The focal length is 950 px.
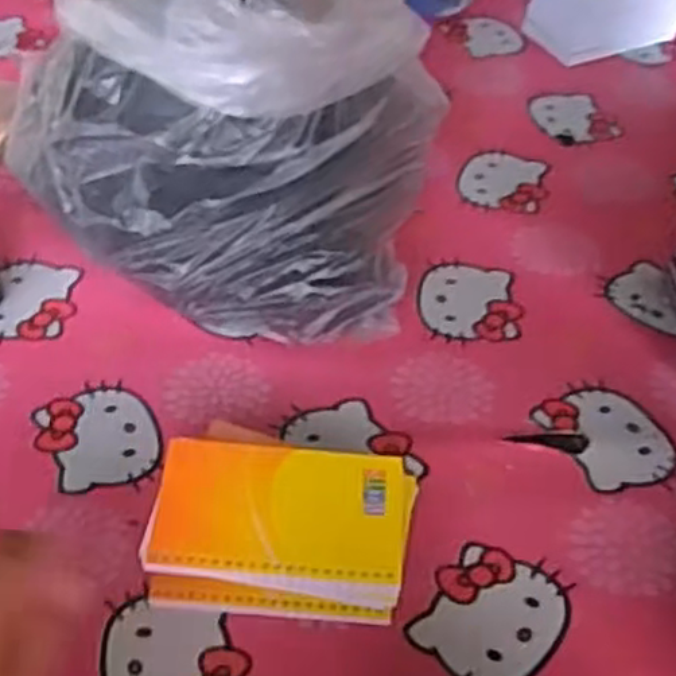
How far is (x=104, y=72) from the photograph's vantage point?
619 mm

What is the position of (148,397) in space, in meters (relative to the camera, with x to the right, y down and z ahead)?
(-0.125, 0.039, 0.621)

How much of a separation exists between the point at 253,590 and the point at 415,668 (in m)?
0.094

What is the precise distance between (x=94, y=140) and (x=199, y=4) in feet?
0.378

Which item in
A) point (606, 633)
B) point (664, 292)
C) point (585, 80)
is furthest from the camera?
point (585, 80)

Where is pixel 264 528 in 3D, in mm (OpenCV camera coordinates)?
(-39, 101, 507)

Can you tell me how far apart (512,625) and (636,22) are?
26.16 inches

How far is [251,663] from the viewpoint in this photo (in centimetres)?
49.7

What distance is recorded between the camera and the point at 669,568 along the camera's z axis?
0.551 metres

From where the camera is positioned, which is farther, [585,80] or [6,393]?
[585,80]

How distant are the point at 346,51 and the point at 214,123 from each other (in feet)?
0.314

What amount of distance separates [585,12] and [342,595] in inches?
26.29

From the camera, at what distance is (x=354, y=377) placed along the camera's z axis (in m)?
0.641

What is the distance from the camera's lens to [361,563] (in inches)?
19.53

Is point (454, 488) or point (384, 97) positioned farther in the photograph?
point (384, 97)

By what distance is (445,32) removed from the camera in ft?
3.239

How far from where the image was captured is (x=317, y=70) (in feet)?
1.940

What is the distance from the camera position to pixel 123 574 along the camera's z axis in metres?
0.528

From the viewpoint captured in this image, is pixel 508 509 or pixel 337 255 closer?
pixel 508 509

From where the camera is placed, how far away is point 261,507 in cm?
51.4

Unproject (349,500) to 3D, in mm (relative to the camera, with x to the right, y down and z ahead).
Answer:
(6, 88, 518)

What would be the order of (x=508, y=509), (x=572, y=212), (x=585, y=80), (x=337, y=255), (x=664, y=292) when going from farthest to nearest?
(x=585, y=80) > (x=572, y=212) > (x=664, y=292) > (x=337, y=255) > (x=508, y=509)

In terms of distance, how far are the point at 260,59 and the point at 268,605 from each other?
0.317 m
